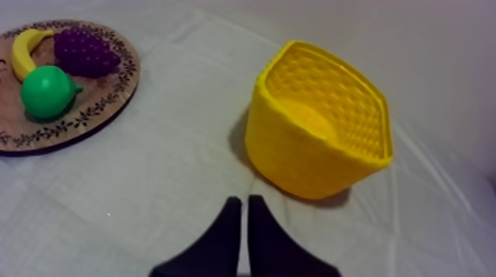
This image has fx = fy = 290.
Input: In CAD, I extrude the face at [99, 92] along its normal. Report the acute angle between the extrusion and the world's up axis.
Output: 13°
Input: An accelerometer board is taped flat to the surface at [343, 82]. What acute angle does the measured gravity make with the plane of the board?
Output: 6°
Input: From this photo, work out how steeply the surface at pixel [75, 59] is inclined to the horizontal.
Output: 77°
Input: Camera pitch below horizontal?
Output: 43°
